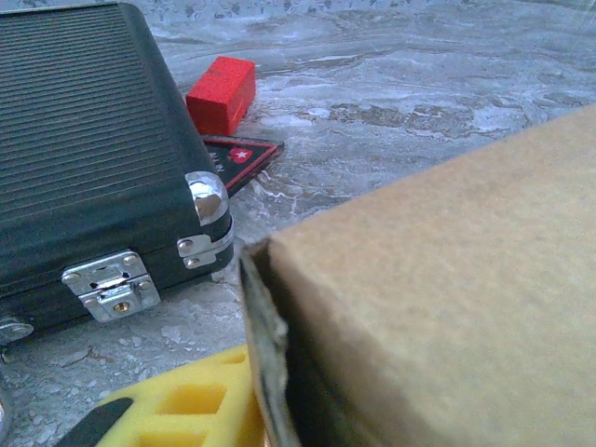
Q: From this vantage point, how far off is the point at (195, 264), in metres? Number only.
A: 0.160
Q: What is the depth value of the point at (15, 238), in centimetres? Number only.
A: 12.3
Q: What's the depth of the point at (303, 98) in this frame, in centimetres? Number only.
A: 30.2
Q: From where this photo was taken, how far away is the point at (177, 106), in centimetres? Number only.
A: 17.4
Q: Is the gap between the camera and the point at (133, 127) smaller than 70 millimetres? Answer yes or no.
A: no
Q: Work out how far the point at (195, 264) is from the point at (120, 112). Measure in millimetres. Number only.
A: 79
